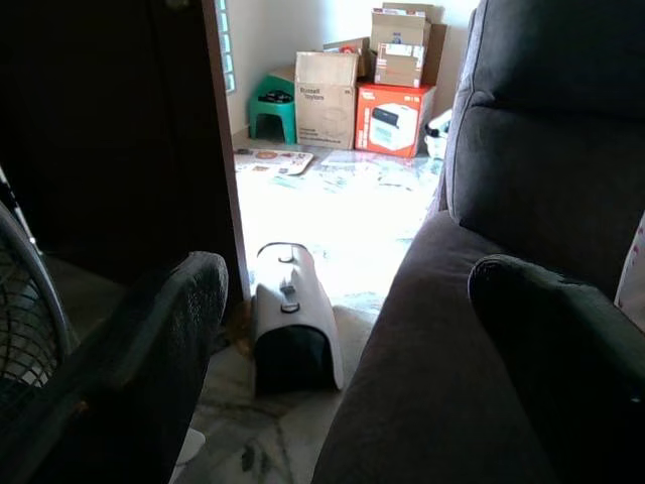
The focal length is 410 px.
Operator: Range to point x=51, y=350? (in cm) Roughly is fine.
Robot: about 24 cm
Operator: Which is the far one, point x=276, y=283 or point x=189, y=282?
Robot: point x=276, y=283
Operator: Which is the closer of the two, point x=433, y=209 or point x=279, y=460?
Robot: point x=433, y=209
Operator: quick q: point x=575, y=289 farther from cam than point x=311, y=317?
Robot: no
